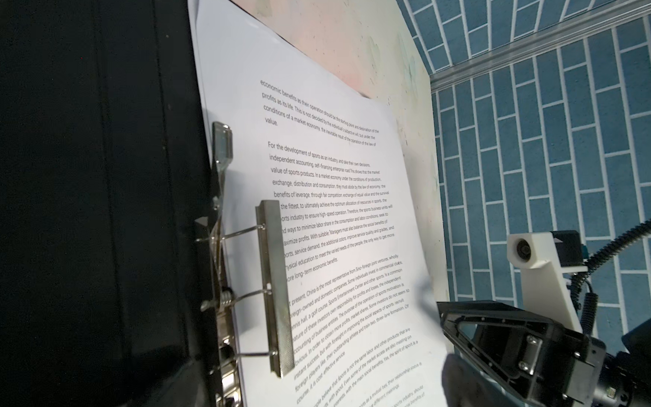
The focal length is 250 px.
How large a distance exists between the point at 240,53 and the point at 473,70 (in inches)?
28.40

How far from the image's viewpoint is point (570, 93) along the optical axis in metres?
0.57

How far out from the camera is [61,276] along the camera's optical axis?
66mm

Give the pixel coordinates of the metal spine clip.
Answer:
(276, 287)

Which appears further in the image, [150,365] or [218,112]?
[218,112]

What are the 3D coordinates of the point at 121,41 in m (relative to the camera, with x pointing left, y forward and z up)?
(0.071, 0.088, 0.052)

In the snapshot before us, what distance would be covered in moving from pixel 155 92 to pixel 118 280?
0.07 meters

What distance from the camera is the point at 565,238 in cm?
21.7

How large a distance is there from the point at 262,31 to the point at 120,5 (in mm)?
80

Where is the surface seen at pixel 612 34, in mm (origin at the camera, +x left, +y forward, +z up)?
(-583, 548, 320)

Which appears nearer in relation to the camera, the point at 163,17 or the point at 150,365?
the point at 150,365

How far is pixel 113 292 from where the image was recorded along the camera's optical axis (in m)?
0.07

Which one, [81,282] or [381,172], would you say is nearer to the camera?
[81,282]

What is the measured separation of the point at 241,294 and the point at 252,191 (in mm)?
49

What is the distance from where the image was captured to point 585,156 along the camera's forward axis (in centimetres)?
54.9

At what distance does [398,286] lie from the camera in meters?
0.24

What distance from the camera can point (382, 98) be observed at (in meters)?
0.33

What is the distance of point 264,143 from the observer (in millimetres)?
143
